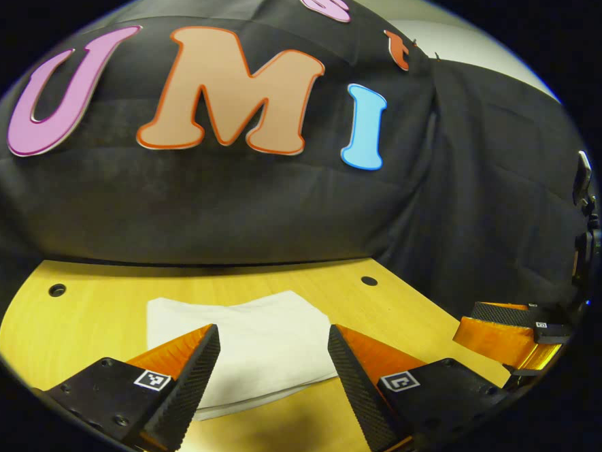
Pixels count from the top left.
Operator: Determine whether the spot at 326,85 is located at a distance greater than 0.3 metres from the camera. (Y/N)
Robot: Y
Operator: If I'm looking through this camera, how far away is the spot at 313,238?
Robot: 0.553 metres
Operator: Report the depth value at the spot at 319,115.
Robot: 0.443 metres
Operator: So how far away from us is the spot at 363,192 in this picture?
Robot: 0.585 metres
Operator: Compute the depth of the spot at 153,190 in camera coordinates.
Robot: 0.317 metres
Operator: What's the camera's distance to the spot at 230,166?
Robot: 0.382 metres
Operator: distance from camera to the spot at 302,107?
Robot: 0.408 metres
